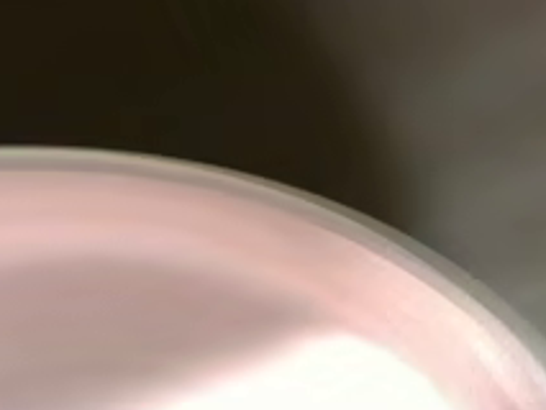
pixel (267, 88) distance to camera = 117 mm
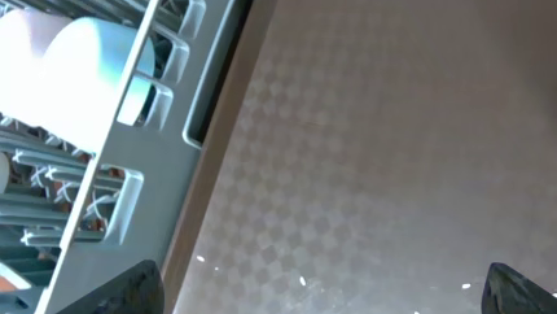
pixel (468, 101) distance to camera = 276 mm
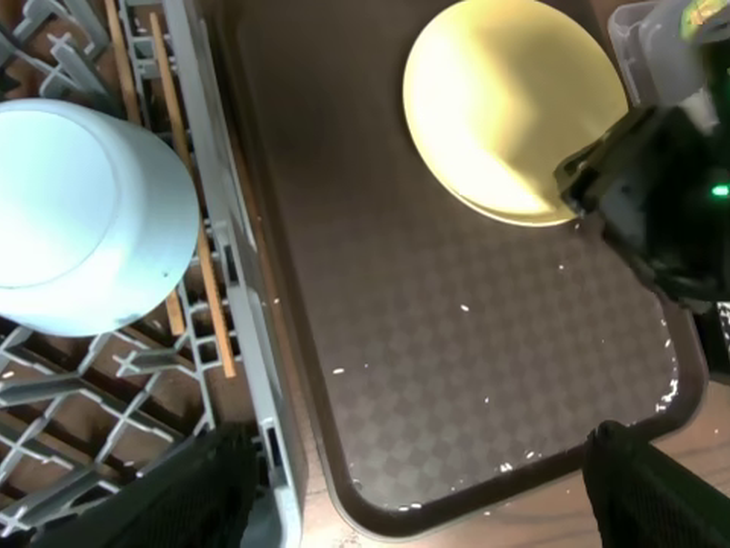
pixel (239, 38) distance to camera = 358 mm
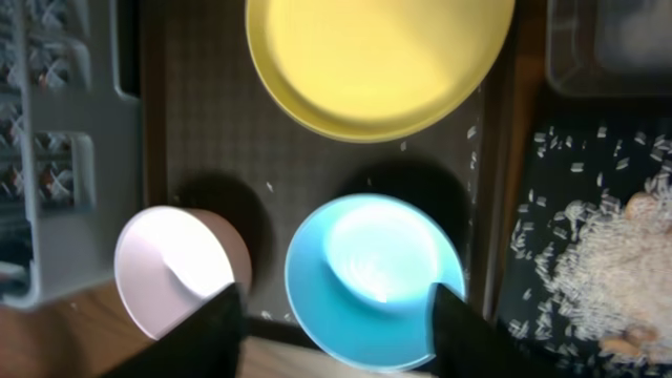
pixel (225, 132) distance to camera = 297 mm
